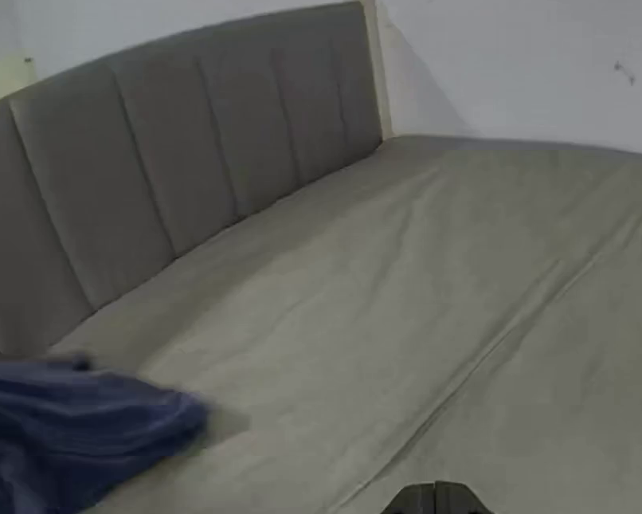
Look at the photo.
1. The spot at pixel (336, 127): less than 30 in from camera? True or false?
false
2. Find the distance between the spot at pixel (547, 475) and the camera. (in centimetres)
26.3 cm
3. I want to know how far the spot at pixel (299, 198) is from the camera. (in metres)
0.891 m
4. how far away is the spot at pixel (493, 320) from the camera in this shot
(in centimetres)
42.3 cm
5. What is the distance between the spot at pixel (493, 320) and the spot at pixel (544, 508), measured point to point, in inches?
8.3 in
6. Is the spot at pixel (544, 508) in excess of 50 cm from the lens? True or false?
false
